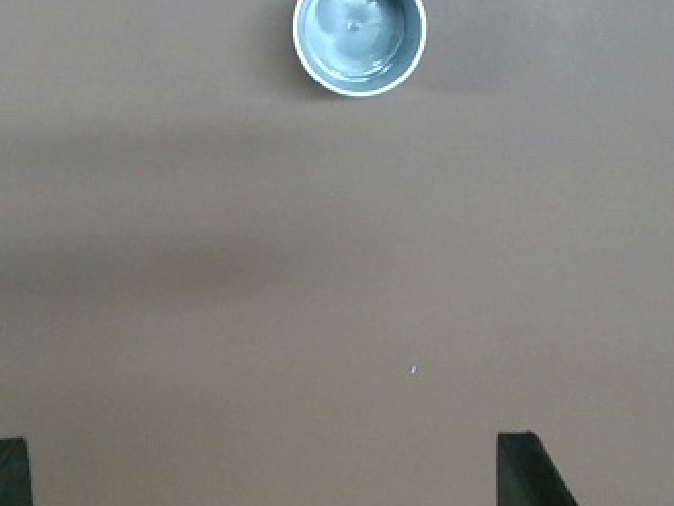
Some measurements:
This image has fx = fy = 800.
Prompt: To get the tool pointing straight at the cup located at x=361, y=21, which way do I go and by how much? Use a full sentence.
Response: Depth aside, aligning with the cup located at x=361, y=21 needs a move of 4.5 cm right and 11.0 cm up.

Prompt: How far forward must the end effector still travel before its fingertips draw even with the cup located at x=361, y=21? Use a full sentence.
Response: Measured along the approach axis, the fingertips are short of the cup located at x=361, y=21 by 41.3 cm.

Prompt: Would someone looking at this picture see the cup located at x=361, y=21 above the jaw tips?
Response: Yes.

